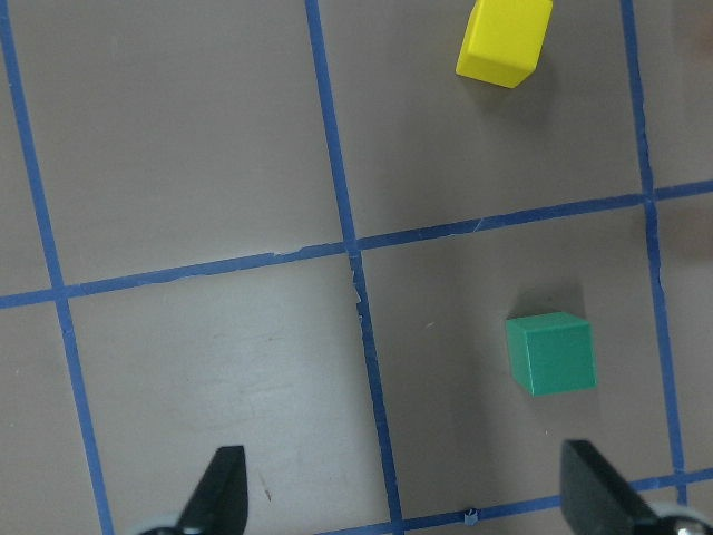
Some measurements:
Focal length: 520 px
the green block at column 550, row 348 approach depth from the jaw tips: 0.207 m
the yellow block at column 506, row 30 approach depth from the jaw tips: 0.217 m
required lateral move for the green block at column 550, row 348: right
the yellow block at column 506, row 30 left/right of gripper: right
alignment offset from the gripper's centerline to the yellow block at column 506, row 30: right by 0.086 m and up by 0.198 m
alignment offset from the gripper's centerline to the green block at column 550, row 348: right by 0.122 m and down by 0.022 m
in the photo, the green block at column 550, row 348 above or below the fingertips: above
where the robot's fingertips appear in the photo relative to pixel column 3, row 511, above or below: above
